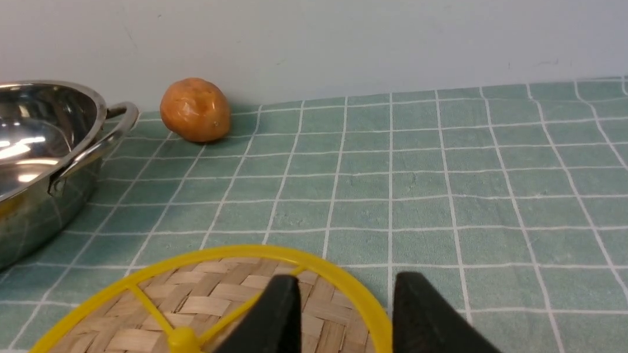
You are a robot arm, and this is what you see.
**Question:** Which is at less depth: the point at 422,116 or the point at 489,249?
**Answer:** The point at 489,249

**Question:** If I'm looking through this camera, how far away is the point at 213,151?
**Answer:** 51.5cm

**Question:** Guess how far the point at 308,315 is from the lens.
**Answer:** 30.0cm

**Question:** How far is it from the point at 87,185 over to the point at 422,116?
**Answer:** 30.7cm

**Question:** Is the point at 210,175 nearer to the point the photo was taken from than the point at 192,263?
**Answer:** Nope

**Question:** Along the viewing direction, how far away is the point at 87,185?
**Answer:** 45.4cm

